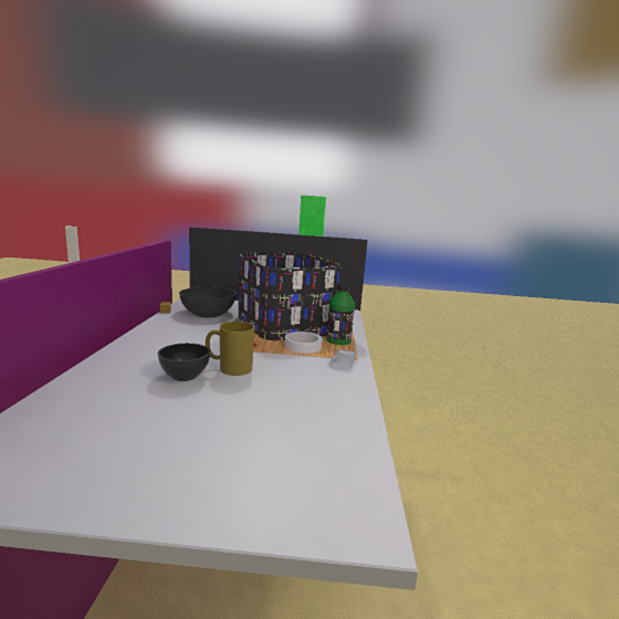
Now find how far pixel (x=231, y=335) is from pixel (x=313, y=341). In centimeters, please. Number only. 29.7
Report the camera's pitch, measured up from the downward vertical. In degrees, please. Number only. 75
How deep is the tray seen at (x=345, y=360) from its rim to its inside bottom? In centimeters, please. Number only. 0.8
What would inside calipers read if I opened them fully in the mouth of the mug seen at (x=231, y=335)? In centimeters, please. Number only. 6.9
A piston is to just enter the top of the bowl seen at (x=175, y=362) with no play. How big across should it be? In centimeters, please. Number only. 9.3
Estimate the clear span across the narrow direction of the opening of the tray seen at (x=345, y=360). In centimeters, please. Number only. 3.9
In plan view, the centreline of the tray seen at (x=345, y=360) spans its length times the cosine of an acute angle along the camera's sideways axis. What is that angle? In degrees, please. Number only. 74
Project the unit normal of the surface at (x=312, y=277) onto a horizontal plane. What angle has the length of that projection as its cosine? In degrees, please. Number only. 0
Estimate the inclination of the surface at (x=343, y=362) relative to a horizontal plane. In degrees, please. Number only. 3
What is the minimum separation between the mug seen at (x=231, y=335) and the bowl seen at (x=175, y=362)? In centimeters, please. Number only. 0.8
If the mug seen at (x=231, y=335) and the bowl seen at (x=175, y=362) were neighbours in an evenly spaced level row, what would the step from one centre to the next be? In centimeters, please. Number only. 11.0
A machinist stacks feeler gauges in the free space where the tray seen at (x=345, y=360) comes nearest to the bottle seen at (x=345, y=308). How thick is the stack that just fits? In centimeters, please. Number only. 6.6
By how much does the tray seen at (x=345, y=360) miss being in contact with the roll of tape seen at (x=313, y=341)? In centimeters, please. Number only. 4.8
